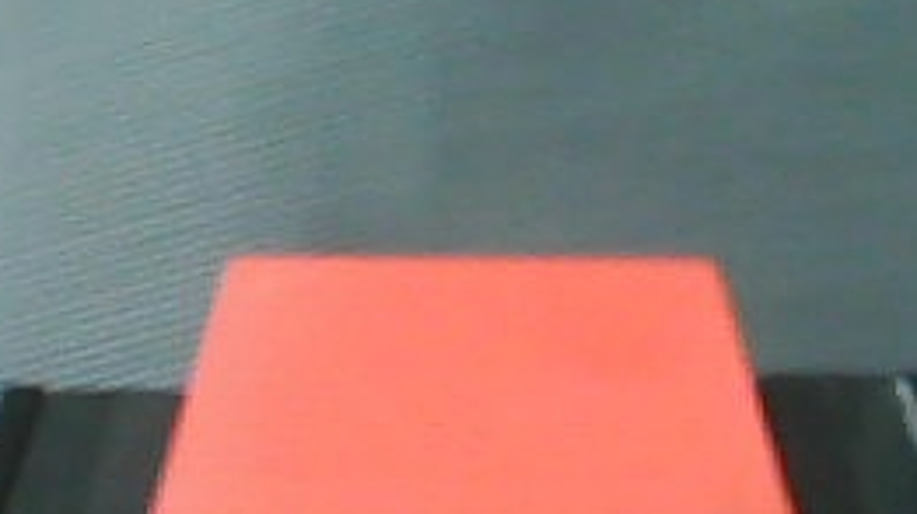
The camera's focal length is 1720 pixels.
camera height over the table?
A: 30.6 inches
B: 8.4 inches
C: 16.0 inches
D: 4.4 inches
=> B
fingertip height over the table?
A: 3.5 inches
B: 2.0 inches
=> A
